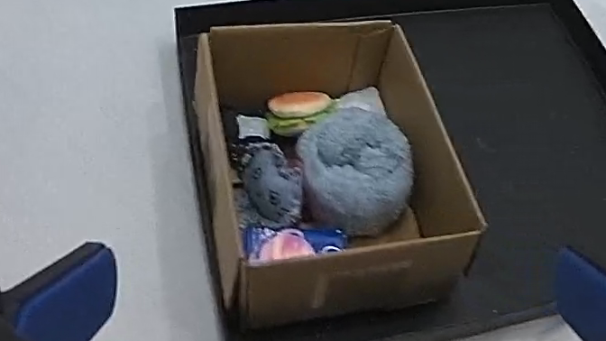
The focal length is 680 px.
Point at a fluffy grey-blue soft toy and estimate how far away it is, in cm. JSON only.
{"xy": [354, 156], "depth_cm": 44.7}
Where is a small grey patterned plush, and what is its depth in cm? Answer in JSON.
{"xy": [274, 185], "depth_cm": 45.3}
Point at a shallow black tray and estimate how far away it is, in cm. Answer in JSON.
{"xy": [564, 161], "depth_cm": 55.4}
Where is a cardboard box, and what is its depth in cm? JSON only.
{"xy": [415, 262], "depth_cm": 39.0}
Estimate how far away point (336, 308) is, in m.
0.411
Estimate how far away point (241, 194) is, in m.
0.477
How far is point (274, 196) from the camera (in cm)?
45.1
